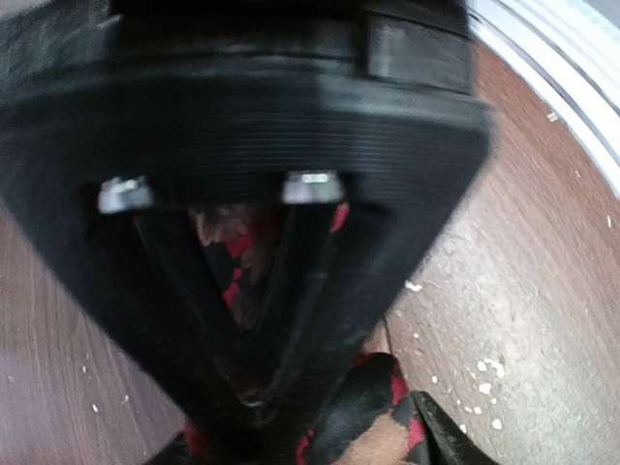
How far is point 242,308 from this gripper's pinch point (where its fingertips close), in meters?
0.044

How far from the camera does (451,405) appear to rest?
0.099 m

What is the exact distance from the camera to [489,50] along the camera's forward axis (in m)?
0.146

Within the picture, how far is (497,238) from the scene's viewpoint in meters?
0.114

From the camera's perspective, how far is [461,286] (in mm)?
112

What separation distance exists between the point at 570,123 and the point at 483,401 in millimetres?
137

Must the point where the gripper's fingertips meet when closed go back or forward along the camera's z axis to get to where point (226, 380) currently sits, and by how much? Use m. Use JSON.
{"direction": "back", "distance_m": 0.038}

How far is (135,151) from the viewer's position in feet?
0.087

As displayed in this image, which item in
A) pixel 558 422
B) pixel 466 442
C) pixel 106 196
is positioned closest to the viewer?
pixel 106 196

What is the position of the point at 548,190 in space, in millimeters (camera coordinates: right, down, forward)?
(99, -22, 116)

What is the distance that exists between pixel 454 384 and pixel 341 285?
0.084m

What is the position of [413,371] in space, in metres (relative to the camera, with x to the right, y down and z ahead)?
(0.033, 0.046, 0.106)

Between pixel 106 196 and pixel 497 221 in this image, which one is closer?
pixel 106 196

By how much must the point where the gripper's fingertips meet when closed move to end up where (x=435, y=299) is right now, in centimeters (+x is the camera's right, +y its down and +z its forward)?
(4.1, -3.1, 1.9)

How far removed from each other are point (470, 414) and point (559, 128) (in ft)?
0.445

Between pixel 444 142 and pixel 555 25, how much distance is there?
22.6 centimetres

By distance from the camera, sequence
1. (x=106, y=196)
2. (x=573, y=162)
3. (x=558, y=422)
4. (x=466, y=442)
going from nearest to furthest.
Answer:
(x=106, y=196), (x=466, y=442), (x=558, y=422), (x=573, y=162)

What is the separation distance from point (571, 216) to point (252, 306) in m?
0.135

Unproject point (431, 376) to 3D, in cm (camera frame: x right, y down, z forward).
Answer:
(4.0, 4.7, 10.4)

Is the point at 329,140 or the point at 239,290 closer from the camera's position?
the point at 329,140

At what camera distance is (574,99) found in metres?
0.126

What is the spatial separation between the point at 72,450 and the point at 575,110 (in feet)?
1.068

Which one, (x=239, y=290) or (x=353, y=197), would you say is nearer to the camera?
(x=353, y=197)

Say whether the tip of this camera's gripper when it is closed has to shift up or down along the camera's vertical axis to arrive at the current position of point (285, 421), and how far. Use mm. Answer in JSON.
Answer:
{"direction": "up", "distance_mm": 16}

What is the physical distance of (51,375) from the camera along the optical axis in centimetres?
13.4

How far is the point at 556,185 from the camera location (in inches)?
4.54

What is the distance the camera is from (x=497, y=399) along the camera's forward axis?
9.6 centimetres
